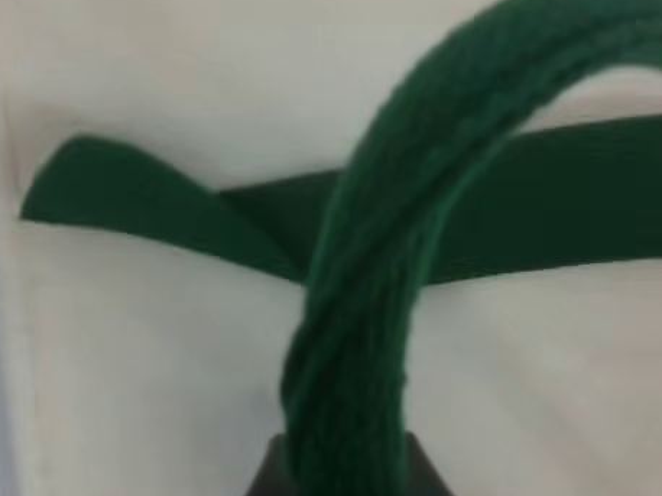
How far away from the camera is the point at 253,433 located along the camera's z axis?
30.1cm

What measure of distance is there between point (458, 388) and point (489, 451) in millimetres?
24

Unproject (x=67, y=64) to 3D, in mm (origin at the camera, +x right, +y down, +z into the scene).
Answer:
(-87, -61, 293)

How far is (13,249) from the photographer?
0.300 meters

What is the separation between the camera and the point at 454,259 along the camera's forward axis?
28.7 centimetres

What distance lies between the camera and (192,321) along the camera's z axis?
0.300 metres

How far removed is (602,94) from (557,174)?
0.095 feet

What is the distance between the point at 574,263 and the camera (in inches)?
11.26

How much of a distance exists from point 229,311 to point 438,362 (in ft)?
0.240

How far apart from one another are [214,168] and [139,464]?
10.7 cm

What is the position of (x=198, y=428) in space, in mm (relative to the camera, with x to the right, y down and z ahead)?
(-46, 62, 301)

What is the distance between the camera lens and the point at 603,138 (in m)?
0.279

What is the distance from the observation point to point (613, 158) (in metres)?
0.279

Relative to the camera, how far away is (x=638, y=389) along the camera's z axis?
0.959 ft

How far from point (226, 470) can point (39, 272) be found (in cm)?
9.4

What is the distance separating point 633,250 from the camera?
284 millimetres

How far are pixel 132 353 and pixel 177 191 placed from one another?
5.9cm

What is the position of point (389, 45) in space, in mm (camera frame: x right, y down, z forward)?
(19, -66, 292)
